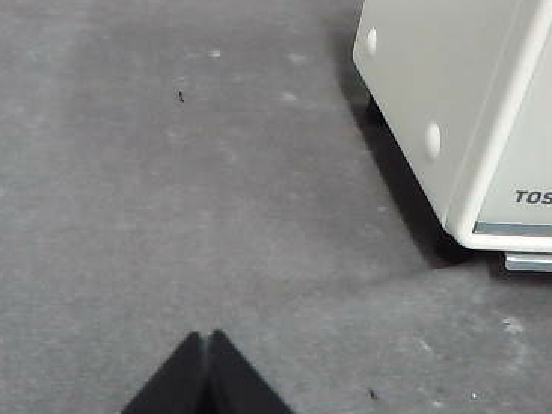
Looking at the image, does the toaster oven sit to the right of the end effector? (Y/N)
Y.
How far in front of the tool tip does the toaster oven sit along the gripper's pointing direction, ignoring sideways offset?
6.3 inches.
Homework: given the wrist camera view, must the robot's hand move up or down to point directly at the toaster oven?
Up.
